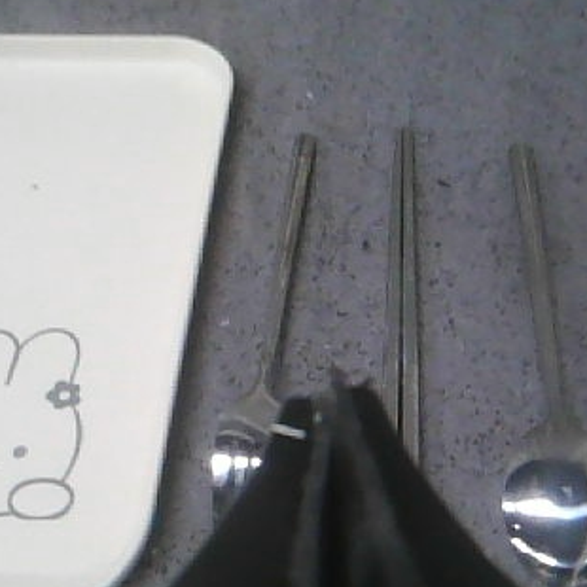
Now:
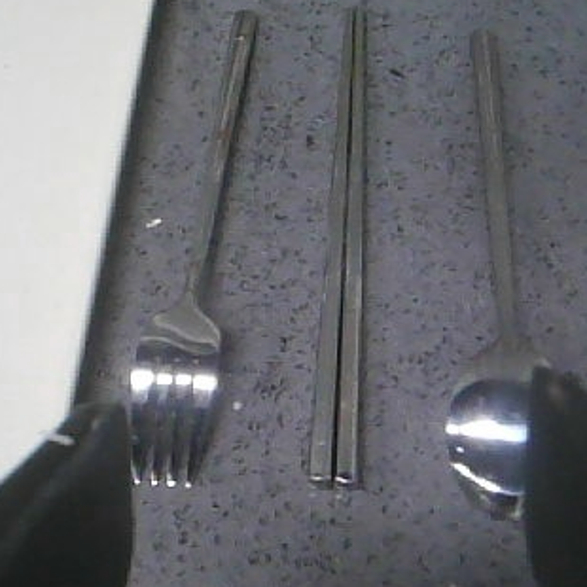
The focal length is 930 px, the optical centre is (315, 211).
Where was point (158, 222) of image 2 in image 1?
[231, 321]
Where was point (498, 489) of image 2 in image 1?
[555, 562]
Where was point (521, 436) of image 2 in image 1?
[573, 512]
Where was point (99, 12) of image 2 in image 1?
[176, 140]
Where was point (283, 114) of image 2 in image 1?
[341, 222]
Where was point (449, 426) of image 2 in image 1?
[506, 504]
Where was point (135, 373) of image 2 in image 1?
[214, 457]
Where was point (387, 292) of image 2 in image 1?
[442, 379]
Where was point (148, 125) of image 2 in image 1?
[221, 236]
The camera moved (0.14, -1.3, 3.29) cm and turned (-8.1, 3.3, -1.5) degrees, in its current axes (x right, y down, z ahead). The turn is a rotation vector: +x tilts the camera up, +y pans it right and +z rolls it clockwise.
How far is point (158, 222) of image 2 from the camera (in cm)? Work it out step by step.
Same point in image 1: (231, 321)
Lens distortion: small
Corrected for the turn = (231, 321) rotated by (8.1, -3.3, 1.5) degrees = (176, 186)
Parallax in y = 186 - 222 = -36 px
Pixels from centre = 186 - 211 = -25 px
Depth = (focal length * move down - pixels from centre * move ahead) / parallax = (930 * (-1.3) - (-25) * 3.29) / (-36) = (-1209 - (-82.25)) / (-36) = -1126.75 / (-36) = 31.3 cm
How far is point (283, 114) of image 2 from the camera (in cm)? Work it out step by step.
Same point in image 1: (341, 222)
Lens distortion: small
Corrected for the turn = (341, 222) rotated by (8.1, -3.3, 1.5) degrees = (289, 90)
Parallax in y = 90 - 114 = -24 px
Pixels from centre = 90 - 211 = -121 px
Depth = (focal length * move down - pixels from centre * move ahead) / parallax = (930 * (-1.3) - (-121) * 3.29) / (-24) = (-1209 - (-398.09)) / (-24) = -810.91 / (-24) = 33.8 cm
